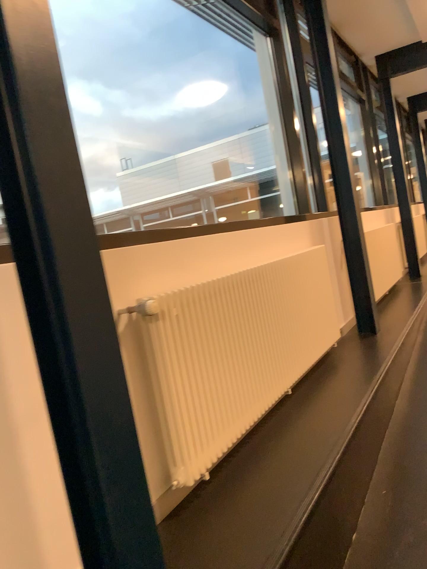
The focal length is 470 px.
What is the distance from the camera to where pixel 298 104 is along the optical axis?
3.97 metres

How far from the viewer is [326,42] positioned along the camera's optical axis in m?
3.99

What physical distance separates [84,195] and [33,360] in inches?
19.5

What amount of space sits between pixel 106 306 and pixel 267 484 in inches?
42.9

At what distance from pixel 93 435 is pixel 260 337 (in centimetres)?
140

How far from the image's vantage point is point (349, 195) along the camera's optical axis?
4.10 meters

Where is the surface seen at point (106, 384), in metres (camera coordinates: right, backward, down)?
(-0.28, -1.25, 0.28)

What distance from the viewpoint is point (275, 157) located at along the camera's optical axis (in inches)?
157

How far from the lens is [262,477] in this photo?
76.7 inches

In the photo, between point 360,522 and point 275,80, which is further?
point 275,80

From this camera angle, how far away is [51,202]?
1.24 metres

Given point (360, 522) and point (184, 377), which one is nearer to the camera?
point (184, 377)

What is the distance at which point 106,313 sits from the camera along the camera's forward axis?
50.0 inches

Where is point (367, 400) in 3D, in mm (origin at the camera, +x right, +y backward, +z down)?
(881, -2691, 695)

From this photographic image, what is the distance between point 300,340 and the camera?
3.02 metres

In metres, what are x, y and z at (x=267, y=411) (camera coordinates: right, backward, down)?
(0.30, -2.63, 0.74)

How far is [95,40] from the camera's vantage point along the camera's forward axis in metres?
4.21

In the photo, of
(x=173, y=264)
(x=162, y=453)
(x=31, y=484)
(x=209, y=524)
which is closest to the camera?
(x=31, y=484)

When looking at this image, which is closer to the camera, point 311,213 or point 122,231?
point 122,231

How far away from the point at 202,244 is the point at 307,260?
1212 mm

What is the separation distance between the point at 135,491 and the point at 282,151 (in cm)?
326

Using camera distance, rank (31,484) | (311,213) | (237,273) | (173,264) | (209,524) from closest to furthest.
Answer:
(31,484) → (209,524) → (173,264) → (237,273) → (311,213)

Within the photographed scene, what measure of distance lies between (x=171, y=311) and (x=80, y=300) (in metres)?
0.69
